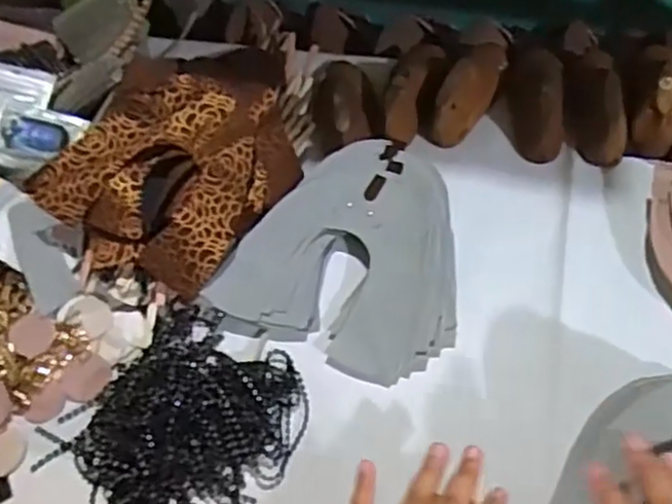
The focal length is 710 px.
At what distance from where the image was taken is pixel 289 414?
0.51m

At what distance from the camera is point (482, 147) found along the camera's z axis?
2.128 feet

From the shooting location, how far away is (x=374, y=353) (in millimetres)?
531

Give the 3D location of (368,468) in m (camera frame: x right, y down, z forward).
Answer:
(0.020, 0.133, 0.436)

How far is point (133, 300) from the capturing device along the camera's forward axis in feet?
1.86

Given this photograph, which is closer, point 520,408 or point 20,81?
point 520,408

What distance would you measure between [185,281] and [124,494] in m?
0.16

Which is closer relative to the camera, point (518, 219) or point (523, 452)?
point (523, 452)

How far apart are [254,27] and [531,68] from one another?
330 millimetres

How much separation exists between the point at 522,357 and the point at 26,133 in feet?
1.52

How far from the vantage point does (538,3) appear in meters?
0.95

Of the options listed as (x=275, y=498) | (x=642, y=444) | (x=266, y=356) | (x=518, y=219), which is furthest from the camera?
(x=518, y=219)

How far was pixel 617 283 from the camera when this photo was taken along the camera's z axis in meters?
0.56

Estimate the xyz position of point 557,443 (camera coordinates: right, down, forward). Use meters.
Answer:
(0.150, 0.130, 0.483)

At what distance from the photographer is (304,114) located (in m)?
0.67

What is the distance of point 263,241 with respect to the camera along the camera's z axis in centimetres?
57.7

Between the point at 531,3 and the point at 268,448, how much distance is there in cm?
73.1

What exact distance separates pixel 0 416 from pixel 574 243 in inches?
18.28

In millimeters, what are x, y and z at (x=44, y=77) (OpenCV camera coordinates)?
(-273, -164, 667)

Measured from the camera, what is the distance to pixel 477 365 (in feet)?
1.73

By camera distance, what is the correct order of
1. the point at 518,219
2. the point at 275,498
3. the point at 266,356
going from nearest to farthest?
the point at 275,498, the point at 266,356, the point at 518,219

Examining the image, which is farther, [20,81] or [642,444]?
[20,81]

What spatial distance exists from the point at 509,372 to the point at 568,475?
0.10 metres
